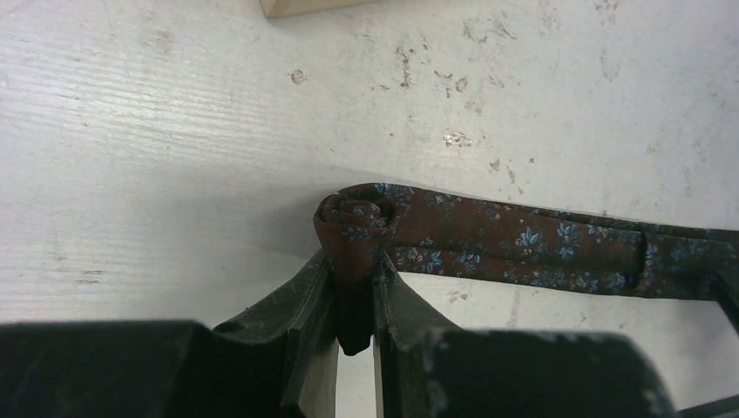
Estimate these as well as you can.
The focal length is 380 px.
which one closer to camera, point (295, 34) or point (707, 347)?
point (295, 34)
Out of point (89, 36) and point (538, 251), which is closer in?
point (89, 36)
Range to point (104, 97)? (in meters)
0.152m
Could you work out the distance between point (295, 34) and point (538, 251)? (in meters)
0.203m
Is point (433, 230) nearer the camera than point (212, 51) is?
no
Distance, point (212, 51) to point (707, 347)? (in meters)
0.539m
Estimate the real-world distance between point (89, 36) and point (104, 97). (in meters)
0.024m
